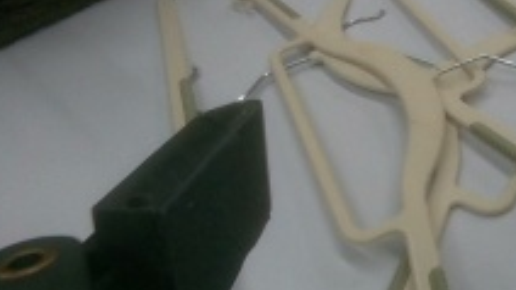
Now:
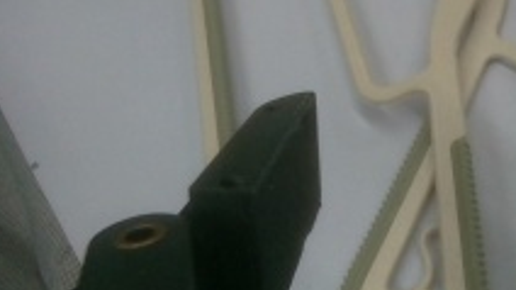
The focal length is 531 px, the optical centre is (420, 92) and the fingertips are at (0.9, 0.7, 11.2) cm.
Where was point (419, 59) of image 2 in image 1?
[393, 206]
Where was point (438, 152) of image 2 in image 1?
[418, 280]
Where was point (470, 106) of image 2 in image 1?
[440, 243]
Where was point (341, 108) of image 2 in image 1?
[324, 252]
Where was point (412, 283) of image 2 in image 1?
out of view
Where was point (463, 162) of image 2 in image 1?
[441, 287]
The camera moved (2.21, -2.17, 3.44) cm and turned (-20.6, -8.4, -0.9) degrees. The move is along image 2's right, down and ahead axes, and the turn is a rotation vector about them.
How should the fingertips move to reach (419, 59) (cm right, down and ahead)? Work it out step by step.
Match in image 1: (393, 206)
Lens distortion: small
Corrected for the turn = (393, 206) rotated by (20.6, 8.4, 0.9) degrees = (471, 13)
Disparity in x = 471 − 419 = 52 px
Pixels from centre = 471 − 420 = 51 px
Depth = (focal length × move right − pixels from centre × move ahead) ÷ disparity = (531 × 2.21 − 51 × 3.44) ÷ 52 = (1173.51 − 175.44) ÷ 52 = 998.07 ÷ 52 = 19.2 cm
Right of the camera = (x − centre x) × depth ÷ focal length = (419 − 420) × 19.2 ÷ 531 = 0.0 cm
Down from the camera = (y − centre y) × depth ÷ focal length = (59 − 92) × 19.2 ÷ 531 = -1.2 cm
From the fingertips = (right, down, depth) − fingertips = (0.0, -1.2, 19.2) − (0.9, 0.7, 11.2) = (-0.9, -1.9, 8.0) cm
Between the fingers? no
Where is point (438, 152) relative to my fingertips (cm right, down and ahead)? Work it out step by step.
Match in image 1: (418, 280)
Lens distortion: small
Corrected for the turn = (418, 280) rotated by (20.6, 8.4, 0.9) degrees = (494, 83)
Disparity in y = 83 − 152 = -69 px
Pixels from centre = 83 − 92 = -9 px
Depth = (focal length × move down − pixels from centre × move ahead) ÷ disparity = (531 × (-2.17) − (-9) × 3.44) ÷ (-69) = (-1152.27 − (-30.96)) ÷ (-69) = -1121.31 ÷ (-69) = 16.3 cm
Right of the camera = (x − centre x) × depth ÷ focal length = (438 − 420) × 16.3 ÷ 531 = 0.6 cm
Down from the camera = (y − centre y) × depth ÷ focal length = (152 − 92) × 16.3 ÷ 531 = 1.8 cm
From the fingertips = (right, down, depth) − fingertips = (0.6, 1.8, 16.3) − (0.9, 0.7, 11.2) = (-0.3, 1.1, 5.1) cm
Between the fingers? no
